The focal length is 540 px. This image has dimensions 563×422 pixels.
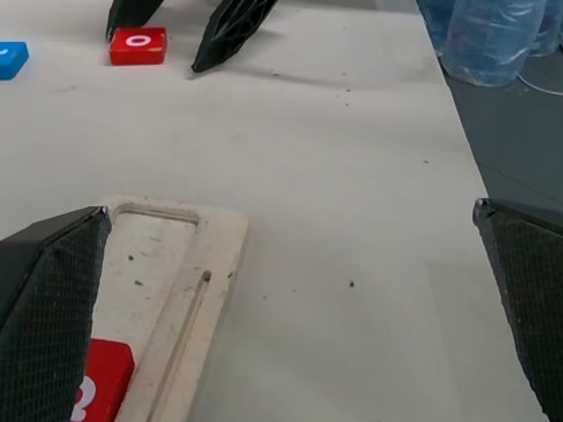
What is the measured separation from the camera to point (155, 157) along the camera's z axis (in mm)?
239

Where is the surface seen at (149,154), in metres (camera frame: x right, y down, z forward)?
(-0.061, -0.026, 0.240)

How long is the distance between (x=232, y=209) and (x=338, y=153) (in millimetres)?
61

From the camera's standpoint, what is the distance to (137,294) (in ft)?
0.583

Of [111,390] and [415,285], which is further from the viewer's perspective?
[415,285]

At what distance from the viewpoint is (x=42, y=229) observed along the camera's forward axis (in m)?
0.081

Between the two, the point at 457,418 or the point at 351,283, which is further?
the point at 351,283

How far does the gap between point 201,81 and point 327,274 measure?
0.151m

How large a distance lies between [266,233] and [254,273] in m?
0.020

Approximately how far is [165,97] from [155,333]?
0.153m

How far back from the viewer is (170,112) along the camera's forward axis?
267 millimetres

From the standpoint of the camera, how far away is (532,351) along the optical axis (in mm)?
87

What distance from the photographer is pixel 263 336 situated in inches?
6.68

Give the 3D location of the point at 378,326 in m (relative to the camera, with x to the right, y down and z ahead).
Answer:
(0.031, 0.038, 0.174)

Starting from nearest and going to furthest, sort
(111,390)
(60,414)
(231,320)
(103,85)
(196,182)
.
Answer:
(60,414), (111,390), (231,320), (196,182), (103,85)

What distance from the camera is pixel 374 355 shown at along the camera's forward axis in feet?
0.545

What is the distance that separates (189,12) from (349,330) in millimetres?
273

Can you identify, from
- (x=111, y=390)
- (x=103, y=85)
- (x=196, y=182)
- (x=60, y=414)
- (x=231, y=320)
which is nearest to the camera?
(x=60, y=414)

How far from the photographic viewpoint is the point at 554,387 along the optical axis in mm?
81

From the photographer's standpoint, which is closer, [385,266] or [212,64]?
[385,266]

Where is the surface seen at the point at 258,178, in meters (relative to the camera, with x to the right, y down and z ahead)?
(-0.010, -0.014, 0.230)

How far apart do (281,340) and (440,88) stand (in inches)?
7.33

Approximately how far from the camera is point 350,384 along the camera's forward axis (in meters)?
0.158
